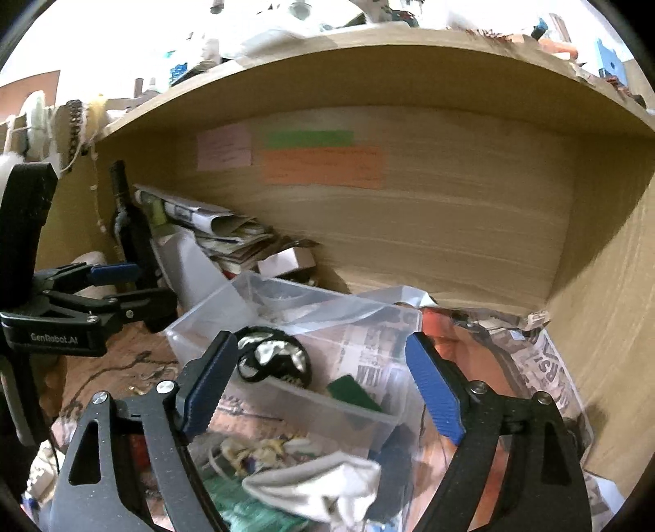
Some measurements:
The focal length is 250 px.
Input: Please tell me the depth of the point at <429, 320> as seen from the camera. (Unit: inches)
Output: 15.2 inches
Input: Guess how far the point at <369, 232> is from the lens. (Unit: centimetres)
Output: 39.4 centimetres
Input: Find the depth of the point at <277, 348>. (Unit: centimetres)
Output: 24.1 centimetres
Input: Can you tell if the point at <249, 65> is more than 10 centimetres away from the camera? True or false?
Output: true
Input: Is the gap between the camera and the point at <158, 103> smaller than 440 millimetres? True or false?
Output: true
